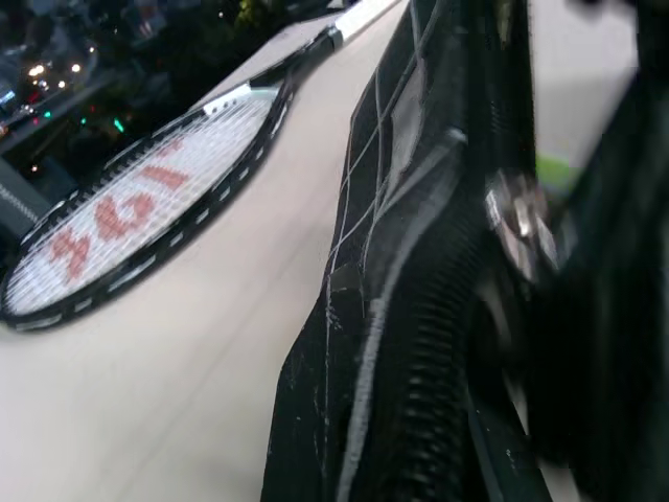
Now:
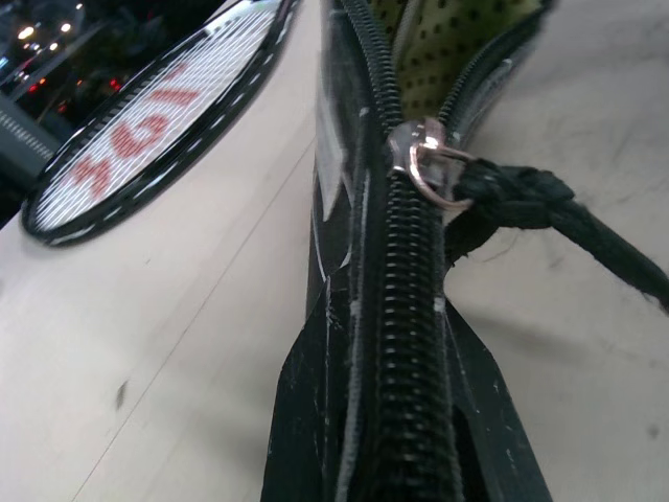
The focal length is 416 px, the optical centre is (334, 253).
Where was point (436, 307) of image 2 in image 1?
on the gripper
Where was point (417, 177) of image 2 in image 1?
moved
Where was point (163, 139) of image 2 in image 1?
[148, 224]
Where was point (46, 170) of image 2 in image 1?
[22, 243]
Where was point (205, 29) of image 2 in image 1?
[203, 109]
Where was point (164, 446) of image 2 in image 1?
out of view
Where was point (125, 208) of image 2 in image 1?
[98, 300]
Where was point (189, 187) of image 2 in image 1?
[168, 283]
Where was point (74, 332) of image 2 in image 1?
[23, 442]
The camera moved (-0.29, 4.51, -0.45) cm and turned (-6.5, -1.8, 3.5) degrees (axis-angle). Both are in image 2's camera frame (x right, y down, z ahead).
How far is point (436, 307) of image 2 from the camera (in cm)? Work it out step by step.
Same point in image 1: it moves with the camera, so can't triangulate
Depth by eye ~ 5.8 cm
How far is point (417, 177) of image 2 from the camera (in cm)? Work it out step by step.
Same point in image 1: it moved, so can't triangulate
Depth by eye ~ 6.4 cm
